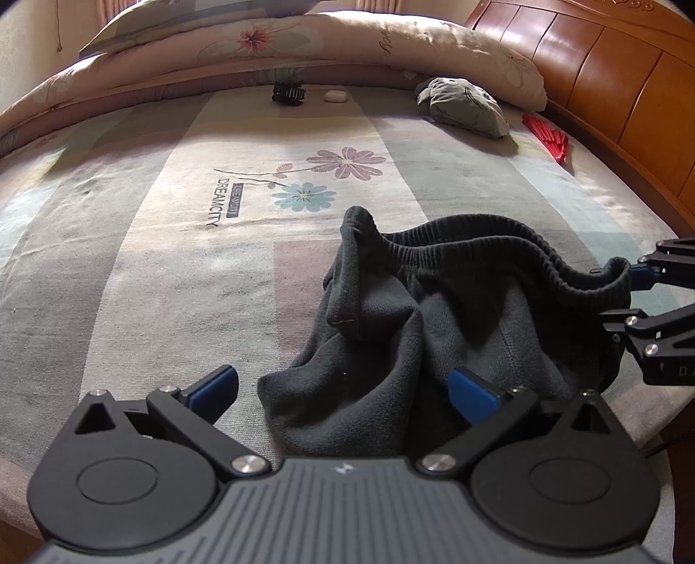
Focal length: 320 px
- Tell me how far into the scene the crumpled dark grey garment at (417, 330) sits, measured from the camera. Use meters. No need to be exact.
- 0.16 meters
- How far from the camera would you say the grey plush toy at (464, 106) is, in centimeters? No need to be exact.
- 54 centimeters
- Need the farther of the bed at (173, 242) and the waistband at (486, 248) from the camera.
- the bed
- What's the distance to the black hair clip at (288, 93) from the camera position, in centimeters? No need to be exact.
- 59 centimeters
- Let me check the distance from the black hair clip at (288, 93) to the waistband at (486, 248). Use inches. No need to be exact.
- 24 inches
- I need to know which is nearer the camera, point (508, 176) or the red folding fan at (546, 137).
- point (508, 176)
